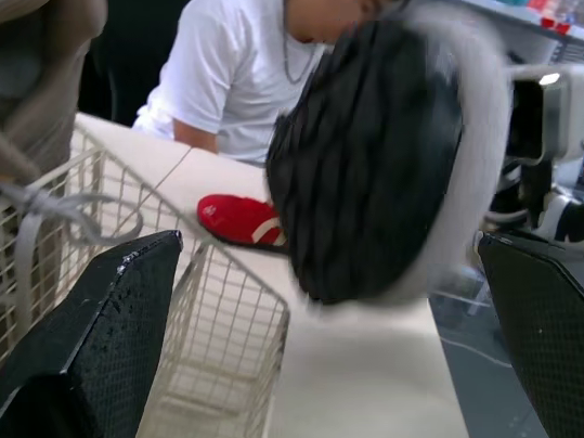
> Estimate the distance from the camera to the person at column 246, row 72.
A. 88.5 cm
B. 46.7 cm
A
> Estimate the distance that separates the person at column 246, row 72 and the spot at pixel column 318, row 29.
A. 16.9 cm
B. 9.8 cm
A
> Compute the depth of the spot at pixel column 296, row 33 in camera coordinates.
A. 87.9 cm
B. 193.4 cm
A
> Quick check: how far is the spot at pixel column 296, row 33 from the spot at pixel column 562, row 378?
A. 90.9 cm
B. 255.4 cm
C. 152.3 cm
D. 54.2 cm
A
